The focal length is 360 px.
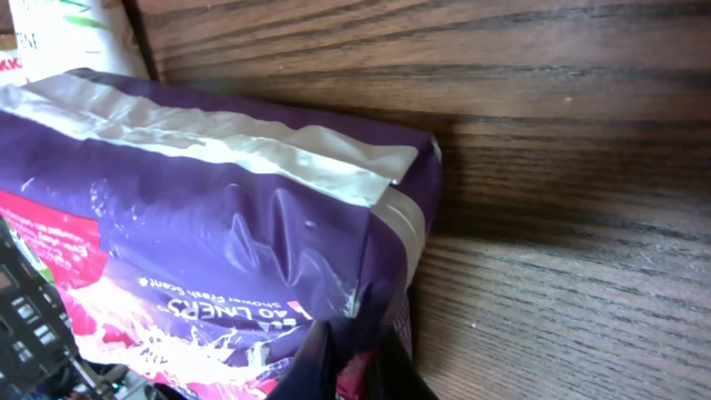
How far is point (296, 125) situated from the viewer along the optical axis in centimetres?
9.4

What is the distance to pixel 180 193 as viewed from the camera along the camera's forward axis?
8.3cm

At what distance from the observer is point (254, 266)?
0.253ft

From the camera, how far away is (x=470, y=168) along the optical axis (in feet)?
0.288

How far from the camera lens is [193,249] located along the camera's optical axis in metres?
0.083

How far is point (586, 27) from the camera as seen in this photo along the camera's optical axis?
0.206 feet

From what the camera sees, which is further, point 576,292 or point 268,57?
point 268,57

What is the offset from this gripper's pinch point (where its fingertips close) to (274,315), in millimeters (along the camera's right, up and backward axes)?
(-18, 8, 11)

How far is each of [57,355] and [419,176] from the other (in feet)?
1.483

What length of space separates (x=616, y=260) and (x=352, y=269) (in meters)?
0.058

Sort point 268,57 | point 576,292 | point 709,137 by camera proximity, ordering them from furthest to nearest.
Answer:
point 268,57 > point 576,292 > point 709,137

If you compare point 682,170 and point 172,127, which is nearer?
point 682,170

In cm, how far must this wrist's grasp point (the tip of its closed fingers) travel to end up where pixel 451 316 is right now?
3.8

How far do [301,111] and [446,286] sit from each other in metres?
0.067

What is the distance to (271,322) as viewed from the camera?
3.39 inches

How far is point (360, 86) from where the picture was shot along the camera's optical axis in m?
0.095

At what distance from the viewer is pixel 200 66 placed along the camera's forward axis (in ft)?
0.431

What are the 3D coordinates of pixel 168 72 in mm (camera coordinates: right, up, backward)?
(-75, 51, -145)

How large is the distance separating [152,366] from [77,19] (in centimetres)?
12.9

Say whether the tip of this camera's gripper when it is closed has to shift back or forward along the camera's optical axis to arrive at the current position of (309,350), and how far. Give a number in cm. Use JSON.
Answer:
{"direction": "back", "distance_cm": 2.6}

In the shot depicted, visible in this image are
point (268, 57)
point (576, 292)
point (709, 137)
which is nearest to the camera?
point (709, 137)

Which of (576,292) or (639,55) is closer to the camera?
(639,55)

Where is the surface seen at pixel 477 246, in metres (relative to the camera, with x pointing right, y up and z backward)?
(0.034, -0.013, -0.097)

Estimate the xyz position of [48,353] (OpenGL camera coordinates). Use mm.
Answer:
(-303, -155, -355)

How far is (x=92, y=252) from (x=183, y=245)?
41 mm

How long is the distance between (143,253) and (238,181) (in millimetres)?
34

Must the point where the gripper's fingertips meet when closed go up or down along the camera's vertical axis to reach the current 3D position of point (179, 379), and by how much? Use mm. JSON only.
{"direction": "down", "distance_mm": 28}
